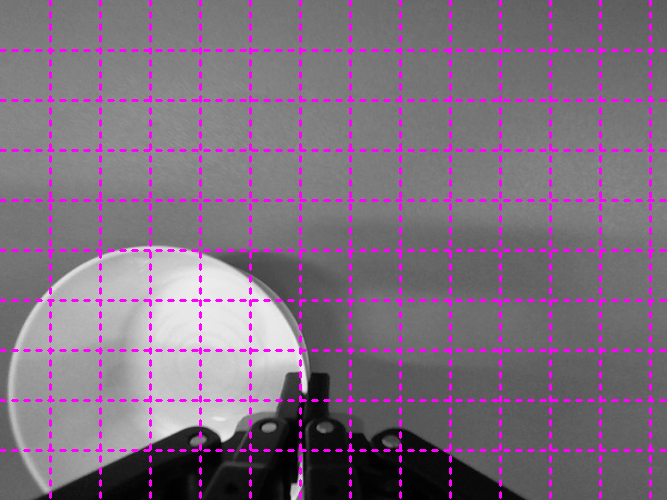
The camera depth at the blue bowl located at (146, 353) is 18.6 centimetres.
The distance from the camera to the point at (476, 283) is 18.2 centimetres.
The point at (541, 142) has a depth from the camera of 17.3 centimetres.
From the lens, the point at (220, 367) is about 18.7 centimetres away.
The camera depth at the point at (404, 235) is 18.0 centimetres.
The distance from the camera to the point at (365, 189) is 17.8 centimetres.
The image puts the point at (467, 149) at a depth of 17.5 centimetres.
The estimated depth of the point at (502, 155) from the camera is 17.5 centimetres.
